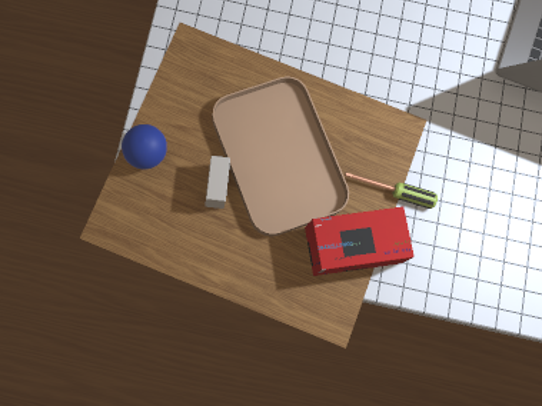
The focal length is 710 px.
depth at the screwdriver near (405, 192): 1085 mm
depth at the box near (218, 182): 1026 mm
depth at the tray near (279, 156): 1096 mm
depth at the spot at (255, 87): 1101 mm
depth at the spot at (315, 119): 1114 mm
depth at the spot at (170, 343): 1717 mm
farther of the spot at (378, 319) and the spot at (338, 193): the spot at (378, 319)
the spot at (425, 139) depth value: 1136 mm
